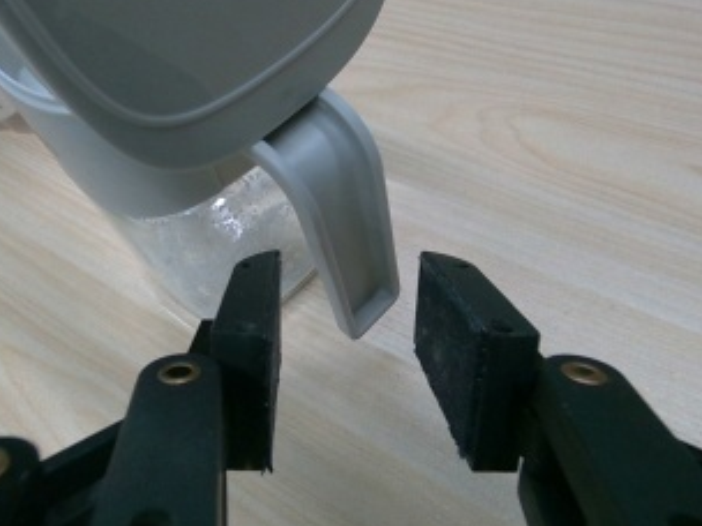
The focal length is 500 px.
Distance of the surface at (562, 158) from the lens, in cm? Estimated at 21.0 cm.
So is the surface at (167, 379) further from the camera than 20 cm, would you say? nope
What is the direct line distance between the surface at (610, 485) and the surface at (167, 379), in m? About 0.053 m.
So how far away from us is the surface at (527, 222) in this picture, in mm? About 195 mm.
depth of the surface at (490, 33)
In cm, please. The depth is 25.8 cm.
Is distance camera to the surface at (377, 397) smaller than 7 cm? nope
